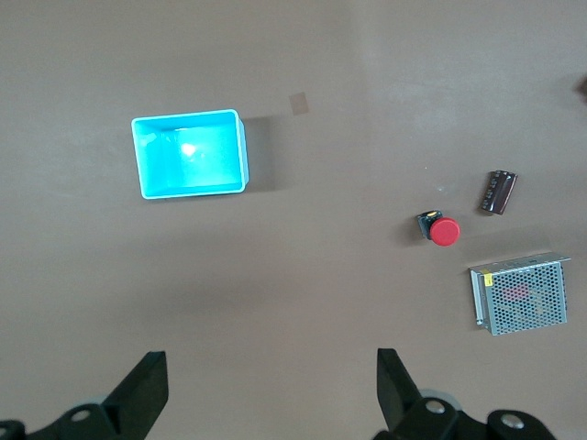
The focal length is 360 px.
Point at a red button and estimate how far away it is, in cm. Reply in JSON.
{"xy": [445, 229], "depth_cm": 46.9}
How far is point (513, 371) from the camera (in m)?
0.573
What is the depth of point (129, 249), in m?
0.571
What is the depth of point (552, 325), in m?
0.557
